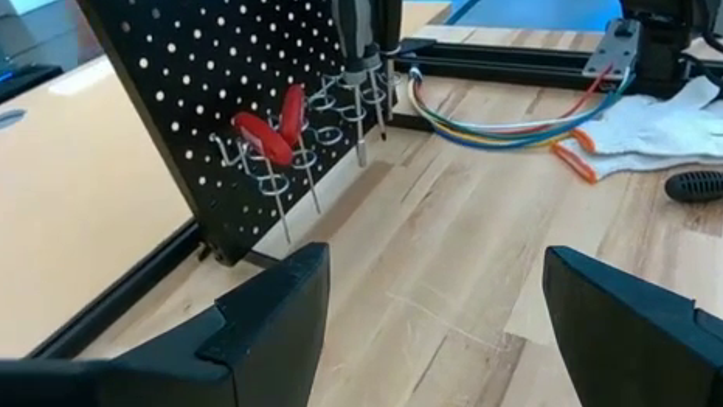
Query: What's the depth to the black screwdriver seen at [712, 184]?
Result: It's 42.0 cm away.
Query: How far apart, point to point, are the surface at [492, 11] and the black screwdriver seen at [712, 184]?
Result: Estimated: 283.8 cm.
Query: How far does the surface at [280, 229] lie from the point of view of this shot?
Result: It's roughly 53.1 cm from the lens.
Query: If I'm looking through this camera, how far away is the surface at [101, 168]?
Result: It's about 73.6 cm away.
Query: Let me check the distance from the surface at [101, 168] to the surface at [700, 187].
Result: Around 74.0 cm.
